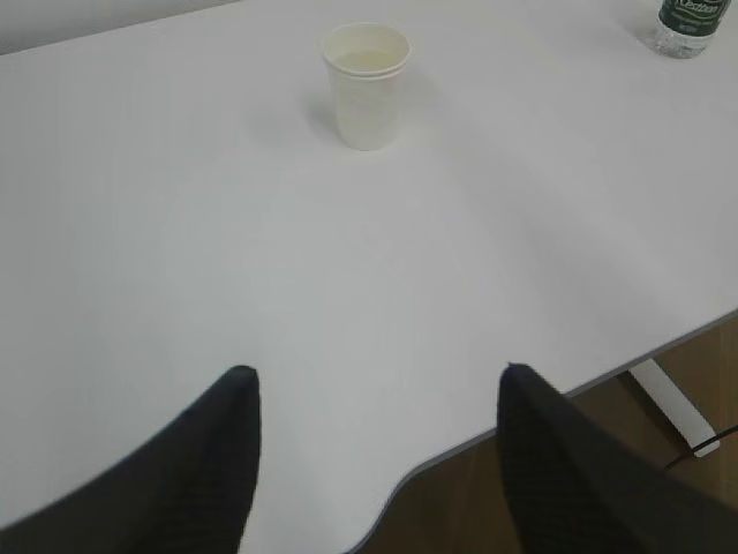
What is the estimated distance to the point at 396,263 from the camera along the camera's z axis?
426 millimetres

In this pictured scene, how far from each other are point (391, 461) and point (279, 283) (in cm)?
15.2

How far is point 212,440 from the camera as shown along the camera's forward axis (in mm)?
92

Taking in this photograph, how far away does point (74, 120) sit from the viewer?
53.6 centimetres

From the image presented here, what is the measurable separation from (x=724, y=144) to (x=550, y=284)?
23.8 cm

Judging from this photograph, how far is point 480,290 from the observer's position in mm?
410

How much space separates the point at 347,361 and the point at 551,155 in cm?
26.6

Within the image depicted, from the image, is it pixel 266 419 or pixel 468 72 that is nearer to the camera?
pixel 266 419

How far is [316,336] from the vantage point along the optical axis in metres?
0.387

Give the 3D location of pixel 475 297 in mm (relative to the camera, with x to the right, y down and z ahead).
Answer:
(76, 28, 406)

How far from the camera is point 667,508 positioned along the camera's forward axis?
0.072 meters

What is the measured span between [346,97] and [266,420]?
26.3 centimetres

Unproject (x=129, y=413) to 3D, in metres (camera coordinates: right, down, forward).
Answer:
(-0.149, 0.097, 0.355)

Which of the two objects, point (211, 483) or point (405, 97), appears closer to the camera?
point (211, 483)

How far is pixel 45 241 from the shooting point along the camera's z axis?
0.444 meters

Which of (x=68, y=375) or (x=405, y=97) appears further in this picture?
(x=405, y=97)

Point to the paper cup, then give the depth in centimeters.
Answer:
(366,83), 44.5 centimeters

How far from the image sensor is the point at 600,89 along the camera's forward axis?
21.95 inches
